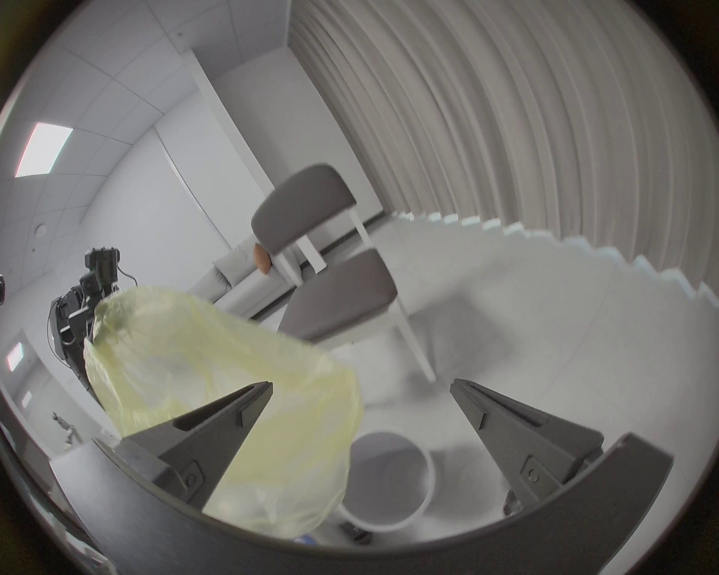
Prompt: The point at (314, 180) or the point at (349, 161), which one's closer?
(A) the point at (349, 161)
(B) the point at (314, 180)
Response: B

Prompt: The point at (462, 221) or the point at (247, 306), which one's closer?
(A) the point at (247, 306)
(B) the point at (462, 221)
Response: B

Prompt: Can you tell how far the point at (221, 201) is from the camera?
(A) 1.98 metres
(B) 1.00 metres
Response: A

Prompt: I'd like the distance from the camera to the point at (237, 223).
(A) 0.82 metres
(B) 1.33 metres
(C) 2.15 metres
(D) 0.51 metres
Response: C

